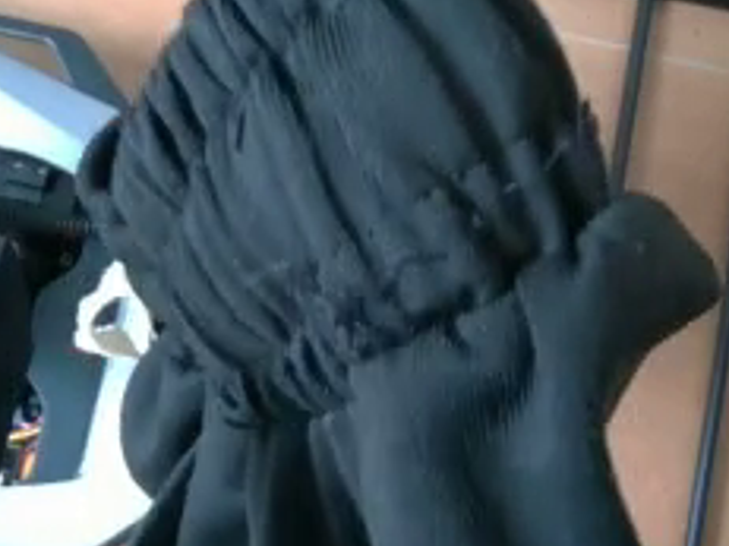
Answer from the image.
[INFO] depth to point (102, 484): 95.1 centimeters
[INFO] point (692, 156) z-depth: 131.4 centimeters
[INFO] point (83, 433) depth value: 96.1 centimeters
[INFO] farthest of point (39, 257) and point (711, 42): point (711, 42)
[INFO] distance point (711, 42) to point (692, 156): 15.3 centimeters
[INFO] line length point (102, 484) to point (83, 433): 5.2 centimeters
